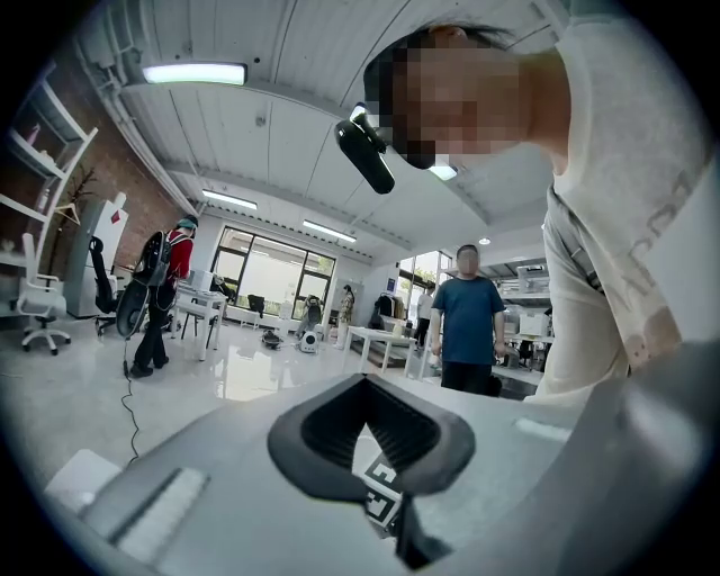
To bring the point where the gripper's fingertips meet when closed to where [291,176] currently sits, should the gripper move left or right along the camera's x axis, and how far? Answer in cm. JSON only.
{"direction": "left", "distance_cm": 116.9}

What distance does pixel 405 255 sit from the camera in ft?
14.382

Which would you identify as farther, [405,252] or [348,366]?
[405,252]

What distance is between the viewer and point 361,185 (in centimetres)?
241.2

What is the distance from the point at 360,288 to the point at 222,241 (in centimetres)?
429.9

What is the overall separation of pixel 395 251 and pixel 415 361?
291.8 cm

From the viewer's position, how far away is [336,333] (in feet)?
14.633

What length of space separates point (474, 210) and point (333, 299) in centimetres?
382.3

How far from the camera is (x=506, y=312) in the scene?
59.36 inches

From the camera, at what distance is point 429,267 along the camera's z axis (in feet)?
20.534

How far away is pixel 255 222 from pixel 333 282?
2.844 m

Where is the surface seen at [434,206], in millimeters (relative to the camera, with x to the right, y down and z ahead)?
(1191, -1386, 2527)

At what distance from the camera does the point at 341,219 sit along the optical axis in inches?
128.85

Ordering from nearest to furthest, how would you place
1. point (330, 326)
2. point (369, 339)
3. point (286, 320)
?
point (369, 339) → point (286, 320) → point (330, 326)

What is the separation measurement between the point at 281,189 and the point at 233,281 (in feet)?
9.834

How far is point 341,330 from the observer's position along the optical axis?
406.4 centimetres

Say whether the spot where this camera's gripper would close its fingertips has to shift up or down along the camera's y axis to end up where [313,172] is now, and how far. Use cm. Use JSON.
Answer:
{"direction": "up", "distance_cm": 187.3}

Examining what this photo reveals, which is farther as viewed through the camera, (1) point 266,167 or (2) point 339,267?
(2) point 339,267

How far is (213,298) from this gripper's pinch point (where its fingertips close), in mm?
2265

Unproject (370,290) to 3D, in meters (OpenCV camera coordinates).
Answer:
(0.267, 0.021, 5.584)

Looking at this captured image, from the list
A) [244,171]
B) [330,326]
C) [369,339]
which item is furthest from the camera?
[330,326]

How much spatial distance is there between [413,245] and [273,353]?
380.9 centimetres

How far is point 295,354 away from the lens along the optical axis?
2856 millimetres

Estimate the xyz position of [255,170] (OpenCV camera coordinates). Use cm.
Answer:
(-179.7, -202.5, 224.8)

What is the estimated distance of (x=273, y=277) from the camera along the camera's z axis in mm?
4597

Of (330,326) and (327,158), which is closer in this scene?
(327,158)

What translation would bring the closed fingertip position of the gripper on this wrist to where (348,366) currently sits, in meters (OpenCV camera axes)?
(-0.262, 1.292, 2.749)
